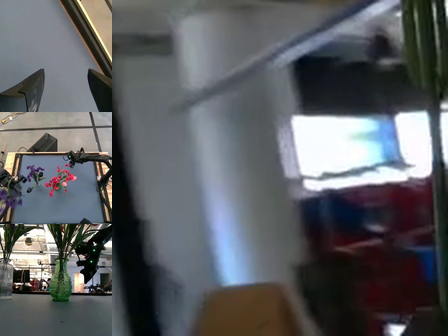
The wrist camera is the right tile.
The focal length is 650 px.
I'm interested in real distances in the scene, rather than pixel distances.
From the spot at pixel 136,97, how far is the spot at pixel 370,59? Approx. 1.69 m
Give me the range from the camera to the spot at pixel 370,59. Approx. 4.97 m
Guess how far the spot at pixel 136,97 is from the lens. Approx. 4.57 m
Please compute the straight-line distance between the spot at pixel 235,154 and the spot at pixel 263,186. Approx. 0.27 m
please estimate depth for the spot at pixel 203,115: Approx. 4.37 m
